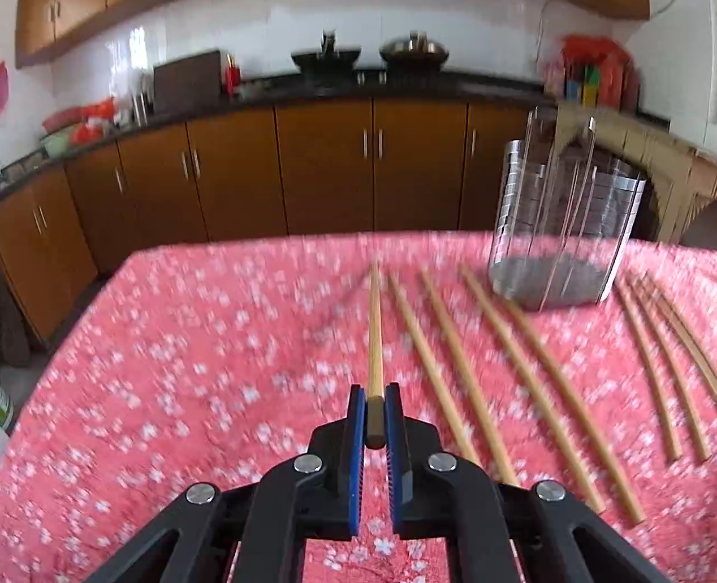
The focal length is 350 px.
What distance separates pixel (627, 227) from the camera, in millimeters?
242 mm
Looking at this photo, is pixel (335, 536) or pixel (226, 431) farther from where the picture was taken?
pixel (226, 431)
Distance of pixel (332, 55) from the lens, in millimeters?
1178 mm
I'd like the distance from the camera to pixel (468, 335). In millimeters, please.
264 mm
